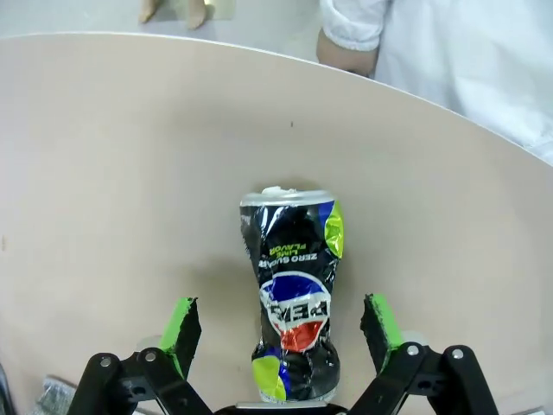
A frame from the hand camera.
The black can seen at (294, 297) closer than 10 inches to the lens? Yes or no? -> yes
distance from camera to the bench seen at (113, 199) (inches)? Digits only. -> 8.0
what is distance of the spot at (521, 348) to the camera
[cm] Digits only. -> 22.2
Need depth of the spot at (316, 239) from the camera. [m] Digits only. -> 0.164
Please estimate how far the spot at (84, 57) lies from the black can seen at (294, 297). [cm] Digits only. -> 23.9
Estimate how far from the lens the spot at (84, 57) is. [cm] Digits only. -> 19.4
